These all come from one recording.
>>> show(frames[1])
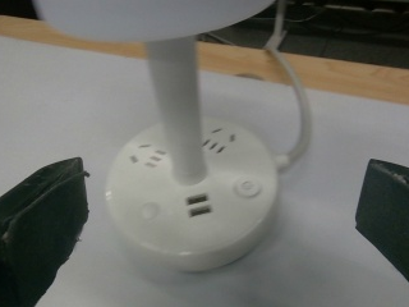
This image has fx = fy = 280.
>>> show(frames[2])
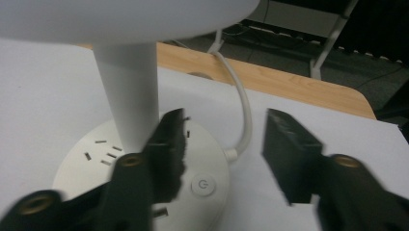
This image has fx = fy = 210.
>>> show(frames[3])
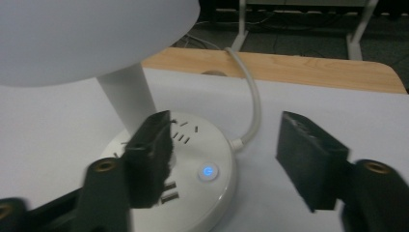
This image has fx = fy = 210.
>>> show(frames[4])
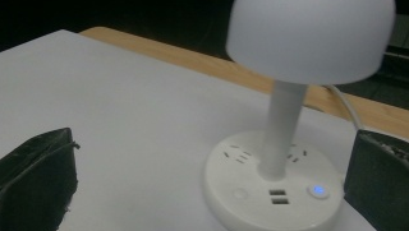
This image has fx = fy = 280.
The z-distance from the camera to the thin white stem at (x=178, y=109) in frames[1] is 138 mm.
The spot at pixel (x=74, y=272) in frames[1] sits 176 mm from the camera.
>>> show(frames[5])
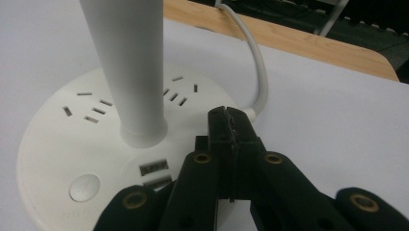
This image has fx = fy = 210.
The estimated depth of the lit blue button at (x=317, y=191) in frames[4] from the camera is 230 mm.
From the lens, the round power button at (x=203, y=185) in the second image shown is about 139 mm away.
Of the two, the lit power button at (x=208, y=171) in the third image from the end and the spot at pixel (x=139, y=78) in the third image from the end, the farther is the lit power button at (x=208, y=171) in the third image from the end.
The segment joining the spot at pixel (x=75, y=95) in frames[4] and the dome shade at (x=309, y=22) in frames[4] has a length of 352 mm.
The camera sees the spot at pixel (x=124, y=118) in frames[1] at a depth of 274 mm.
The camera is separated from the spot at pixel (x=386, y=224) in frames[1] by 78 mm.
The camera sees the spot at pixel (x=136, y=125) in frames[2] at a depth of 100 mm.
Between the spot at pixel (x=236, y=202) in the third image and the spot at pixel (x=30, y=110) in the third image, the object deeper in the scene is the spot at pixel (x=30, y=110) in the third image.
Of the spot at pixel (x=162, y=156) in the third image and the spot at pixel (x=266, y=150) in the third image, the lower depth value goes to the spot at pixel (x=162, y=156) in the third image.
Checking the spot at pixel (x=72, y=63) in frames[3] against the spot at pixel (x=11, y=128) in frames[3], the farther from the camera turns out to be the spot at pixel (x=11, y=128) in frames[3].
